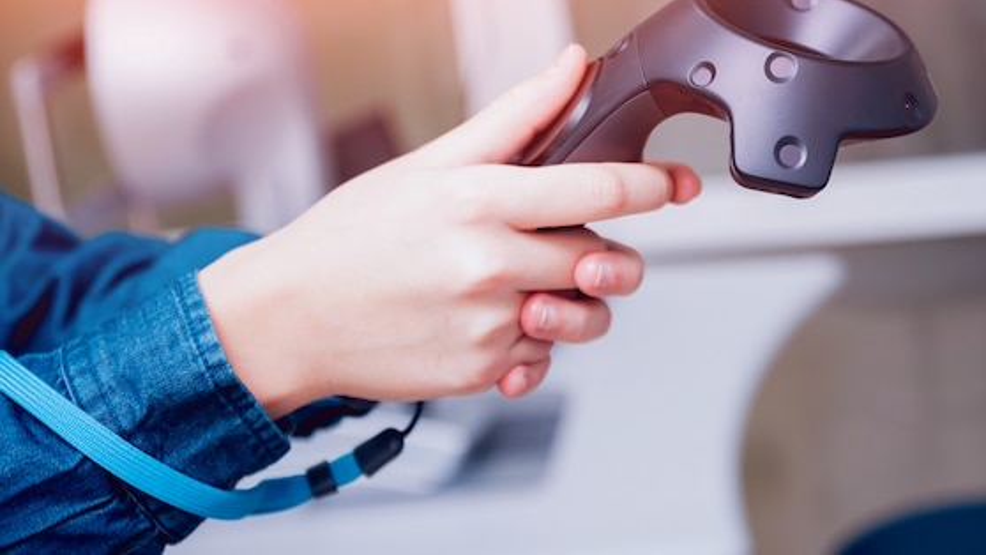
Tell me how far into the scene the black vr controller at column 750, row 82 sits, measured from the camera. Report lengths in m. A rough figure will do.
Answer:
About 0.55 m.
